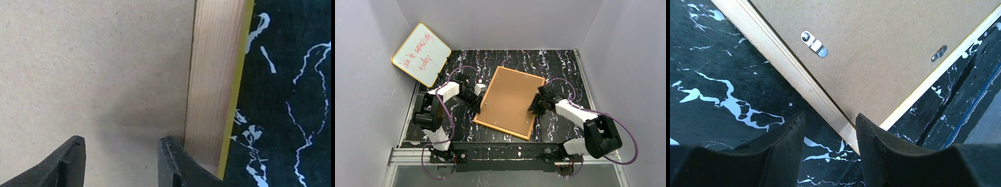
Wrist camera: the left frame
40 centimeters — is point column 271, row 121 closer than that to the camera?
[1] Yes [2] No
[1]

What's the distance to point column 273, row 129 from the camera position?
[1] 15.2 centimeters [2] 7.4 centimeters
[1]

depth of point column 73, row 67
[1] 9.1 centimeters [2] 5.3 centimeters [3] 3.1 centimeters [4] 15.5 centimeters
[4]

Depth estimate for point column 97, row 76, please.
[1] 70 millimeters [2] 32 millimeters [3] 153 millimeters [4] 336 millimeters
[3]

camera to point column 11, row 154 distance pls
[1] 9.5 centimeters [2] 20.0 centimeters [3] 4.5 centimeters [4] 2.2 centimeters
[2]

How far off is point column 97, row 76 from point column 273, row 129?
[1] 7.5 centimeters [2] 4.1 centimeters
[1]

